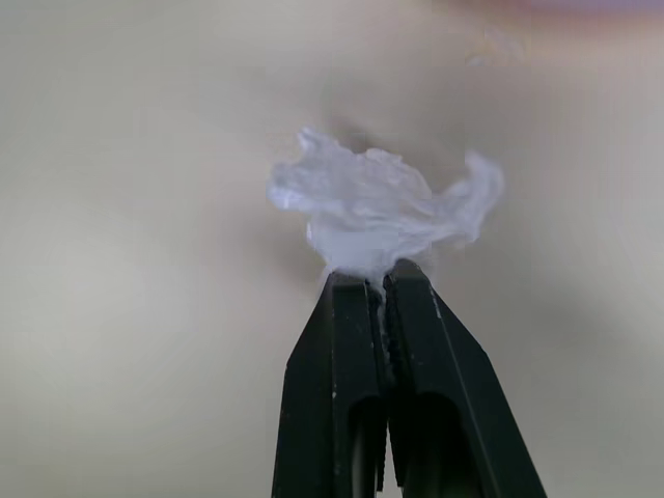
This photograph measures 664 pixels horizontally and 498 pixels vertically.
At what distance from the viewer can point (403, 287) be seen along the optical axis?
7.2cm

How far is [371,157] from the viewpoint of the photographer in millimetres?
94

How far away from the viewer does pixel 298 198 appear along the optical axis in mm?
87

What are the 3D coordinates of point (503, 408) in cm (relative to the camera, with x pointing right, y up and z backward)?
(2.5, -2.3, -5.8)

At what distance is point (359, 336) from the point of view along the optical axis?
0.065 meters

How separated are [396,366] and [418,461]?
0.047 feet

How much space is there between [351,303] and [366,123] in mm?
85

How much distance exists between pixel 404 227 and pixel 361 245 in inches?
0.42

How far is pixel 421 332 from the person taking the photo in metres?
0.064

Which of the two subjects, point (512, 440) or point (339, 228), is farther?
point (339, 228)

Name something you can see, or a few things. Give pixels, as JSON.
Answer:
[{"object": "crumpled white tissue wad", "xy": [380, 206]}]

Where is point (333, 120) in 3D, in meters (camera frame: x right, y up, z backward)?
(0.002, 0.043, -0.140)

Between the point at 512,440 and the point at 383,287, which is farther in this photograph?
the point at 383,287

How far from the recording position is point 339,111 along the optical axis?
0.140 meters

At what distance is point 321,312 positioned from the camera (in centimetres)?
7.1

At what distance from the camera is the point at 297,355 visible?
0.065 metres

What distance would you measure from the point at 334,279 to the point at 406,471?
0.110ft
